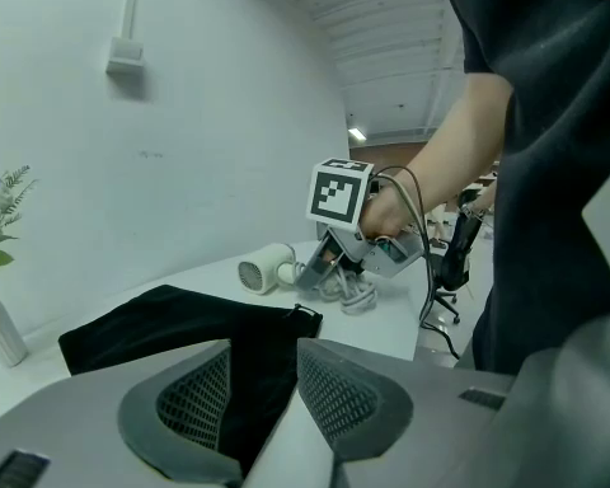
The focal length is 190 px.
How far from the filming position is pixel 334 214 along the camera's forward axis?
0.727 ft

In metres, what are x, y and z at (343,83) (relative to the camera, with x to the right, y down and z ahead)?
(0.844, -2.978, 3.025)

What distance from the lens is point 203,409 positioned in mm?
67

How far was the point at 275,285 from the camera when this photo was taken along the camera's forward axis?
36.7 centimetres

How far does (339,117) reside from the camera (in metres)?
1.789

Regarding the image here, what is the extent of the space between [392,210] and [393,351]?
16.2cm

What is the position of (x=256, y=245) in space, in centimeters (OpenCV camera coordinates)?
(-19.6, 0.7, 75.3)

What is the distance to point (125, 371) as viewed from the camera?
0.047 meters

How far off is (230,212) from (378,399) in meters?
0.656

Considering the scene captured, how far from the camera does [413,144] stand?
473.7cm

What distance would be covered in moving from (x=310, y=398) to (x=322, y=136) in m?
1.554

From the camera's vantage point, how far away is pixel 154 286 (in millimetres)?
357

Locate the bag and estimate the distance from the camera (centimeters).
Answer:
(177, 319), 23.8 centimeters

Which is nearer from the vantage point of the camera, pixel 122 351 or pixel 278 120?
pixel 122 351

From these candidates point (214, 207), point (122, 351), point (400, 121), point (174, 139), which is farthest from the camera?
point (400, 121)

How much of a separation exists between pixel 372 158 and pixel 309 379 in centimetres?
614.5

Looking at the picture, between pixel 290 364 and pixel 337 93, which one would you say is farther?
pixel 337 93

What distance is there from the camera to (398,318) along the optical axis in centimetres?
26.1
